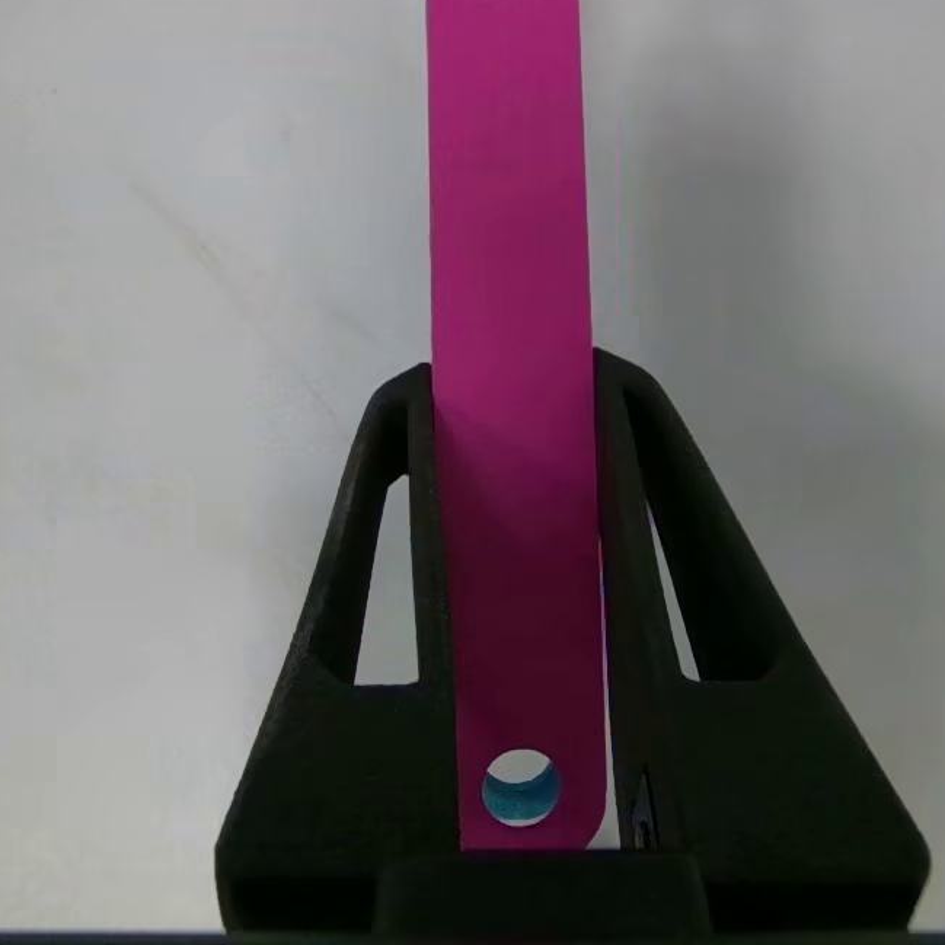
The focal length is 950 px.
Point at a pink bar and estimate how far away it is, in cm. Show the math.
Pixel: (510, 259)
Opposite edges: (431, 376), (594, 369)
Apparent size = √((594 - 431)² + (376 - 369)²) = 163 px
Actual size ≈ 2.0 cm
Distance from the camera = focal length · actual size / apparent size = 950 · 2.0 / 163 = 11.7 cm
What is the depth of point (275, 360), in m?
0.17
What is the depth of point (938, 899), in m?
0.15
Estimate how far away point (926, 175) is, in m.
0.17
